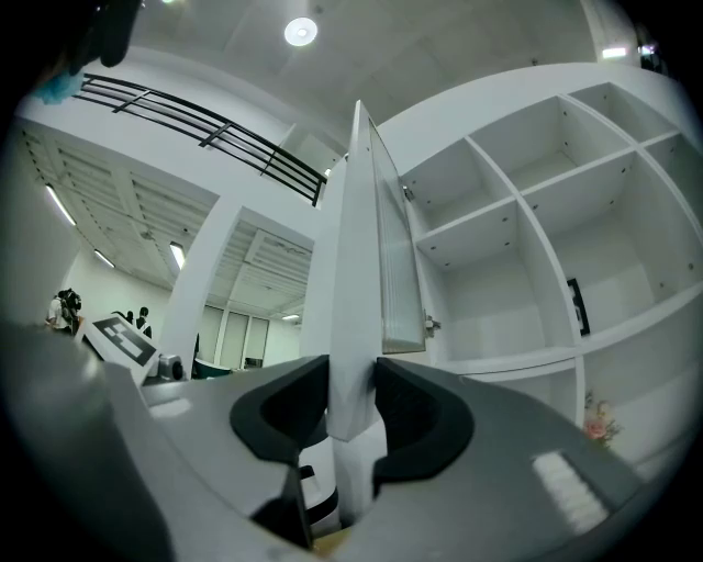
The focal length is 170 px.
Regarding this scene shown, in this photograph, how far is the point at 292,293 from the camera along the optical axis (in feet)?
11.705

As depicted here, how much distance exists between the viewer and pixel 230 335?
4760mm

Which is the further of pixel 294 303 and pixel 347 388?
pixel 294 303

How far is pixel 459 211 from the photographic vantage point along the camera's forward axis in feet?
1.877

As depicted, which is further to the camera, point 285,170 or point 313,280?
point 285,170

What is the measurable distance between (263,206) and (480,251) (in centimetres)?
159.3

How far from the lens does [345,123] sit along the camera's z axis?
104.60 inches

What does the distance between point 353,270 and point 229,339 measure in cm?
661.4

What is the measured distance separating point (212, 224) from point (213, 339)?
5105 millimetres

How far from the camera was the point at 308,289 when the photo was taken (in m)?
1.452

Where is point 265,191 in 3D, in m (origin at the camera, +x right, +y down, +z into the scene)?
(-0.835, -0.811, 1.358)

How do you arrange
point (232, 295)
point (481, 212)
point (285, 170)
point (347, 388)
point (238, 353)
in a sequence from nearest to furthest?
1. point (347, 388)
2. point (481, 212)
3. point (285, 170)
4. point (232, 295)
5. point (238, 353)

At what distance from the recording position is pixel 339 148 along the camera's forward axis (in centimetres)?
283.7

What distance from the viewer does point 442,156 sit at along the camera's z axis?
452 mm

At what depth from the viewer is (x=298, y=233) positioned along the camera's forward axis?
1.533 m

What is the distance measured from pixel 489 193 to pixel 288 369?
0.768 metres

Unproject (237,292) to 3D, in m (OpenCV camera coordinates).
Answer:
(-2.831, 0.381, 3.564)

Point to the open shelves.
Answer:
(516, 218)
